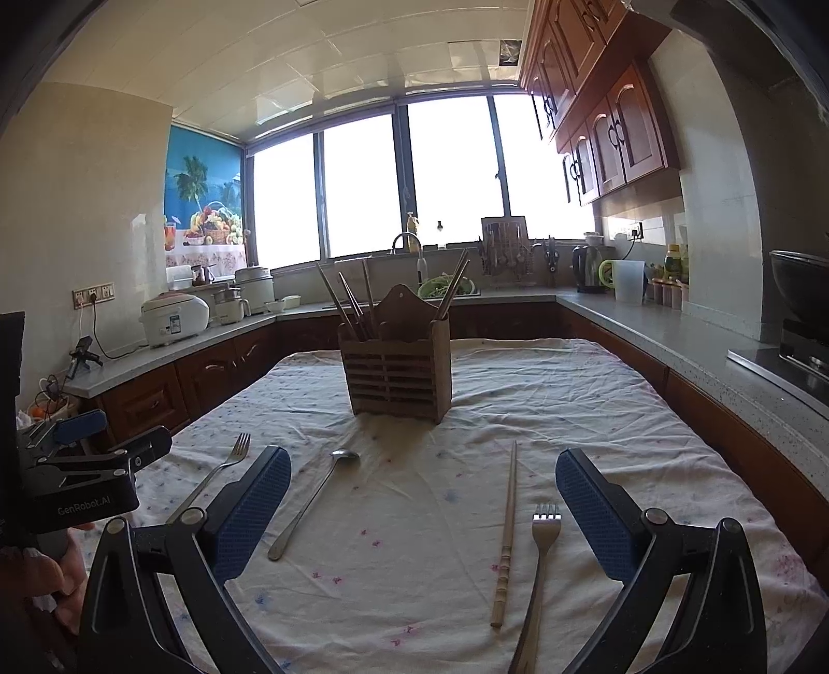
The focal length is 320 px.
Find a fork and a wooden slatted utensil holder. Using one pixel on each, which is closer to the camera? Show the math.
Fork: pixel (243, 443), depth ≈ 38.4 cm
Wooden slatted utensil holder: pixel (398, 373), depth ≈ 43.3 cm
Compare the depths: 38.4 < 43.3
Closer to the camera: fork
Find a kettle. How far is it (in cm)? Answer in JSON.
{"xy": [588, 258], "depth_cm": 130.7}
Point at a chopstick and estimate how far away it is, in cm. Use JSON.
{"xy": [499, 604], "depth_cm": 15.6}
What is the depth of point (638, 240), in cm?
134.8
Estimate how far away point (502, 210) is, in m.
1.942
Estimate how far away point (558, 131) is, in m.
1.297
